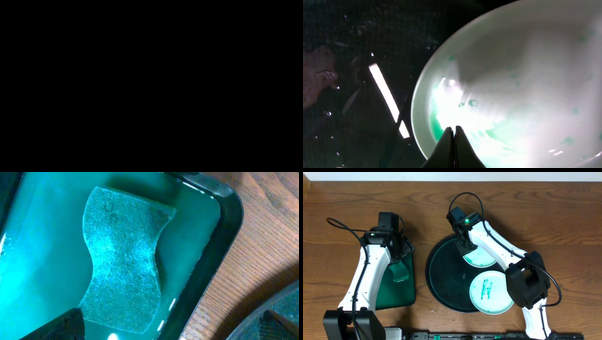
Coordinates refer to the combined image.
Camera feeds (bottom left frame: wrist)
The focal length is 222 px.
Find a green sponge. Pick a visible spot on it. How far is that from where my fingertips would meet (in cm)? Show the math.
Where the fingertips would meet: pixel (169, 321), depth ≈ 9.5 cm
Green sponge: pixel (124, 266), depth ≈ 18.3 cm
Forward = object depth − fingertip depth = 18.3 − 9.5 = 8.8 cm
Right of the fingertips ≈ -3.9 cm
Down from the fingertips ≈ -1.5 cm
Straight-line distance = √(forward² + right² + down²) = √(8.8² + (-3.9)² + (-1.5)²) = 9.7 cm
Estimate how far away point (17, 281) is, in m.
0.20
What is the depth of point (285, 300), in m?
0.21
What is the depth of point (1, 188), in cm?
17.3
